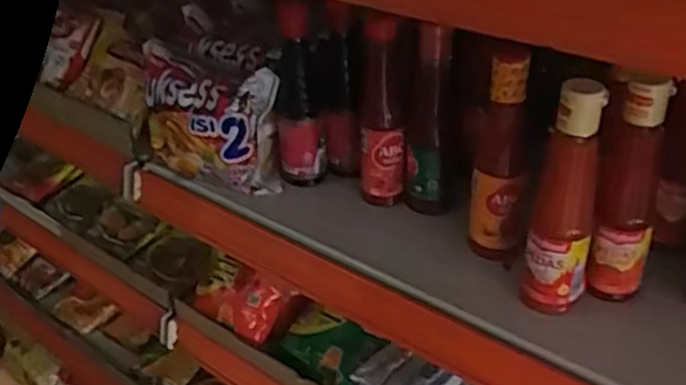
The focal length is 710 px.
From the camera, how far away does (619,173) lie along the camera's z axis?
48.5 cm

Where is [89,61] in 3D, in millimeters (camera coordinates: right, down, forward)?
(-269, -139, 754)

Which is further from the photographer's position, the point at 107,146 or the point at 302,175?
the point at 107,146

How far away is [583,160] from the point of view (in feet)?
1.655

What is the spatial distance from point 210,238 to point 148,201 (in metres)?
0.090

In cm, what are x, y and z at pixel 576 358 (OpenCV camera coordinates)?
(15.0, 10.7, 45.9)

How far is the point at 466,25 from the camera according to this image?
1.153ft

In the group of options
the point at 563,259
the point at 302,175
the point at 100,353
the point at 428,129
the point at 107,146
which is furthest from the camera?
the point at 100,353

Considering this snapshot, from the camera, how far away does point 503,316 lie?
48.8 cm

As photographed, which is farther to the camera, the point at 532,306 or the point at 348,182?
the point at 348,182

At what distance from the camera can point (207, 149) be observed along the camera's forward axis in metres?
0.614

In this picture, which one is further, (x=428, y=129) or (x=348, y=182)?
(x=348, y=182)

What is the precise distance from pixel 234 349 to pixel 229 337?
0.013 meters

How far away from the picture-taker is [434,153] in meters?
0.554

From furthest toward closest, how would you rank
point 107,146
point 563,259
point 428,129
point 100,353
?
1. point 100,353
2. point 107,146
3. point 428,129
4. point 563,259

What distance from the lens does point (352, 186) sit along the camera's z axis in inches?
24.85

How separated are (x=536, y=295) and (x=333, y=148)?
223 millimetres

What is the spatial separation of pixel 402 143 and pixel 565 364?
21.2cm

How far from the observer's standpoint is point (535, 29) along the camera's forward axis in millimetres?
327

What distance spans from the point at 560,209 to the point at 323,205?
199mm

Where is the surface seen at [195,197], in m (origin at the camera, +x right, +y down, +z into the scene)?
(-0.133, 0.005, 0.640)

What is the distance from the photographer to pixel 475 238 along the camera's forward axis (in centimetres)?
54.2

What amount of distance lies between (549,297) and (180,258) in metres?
0.490
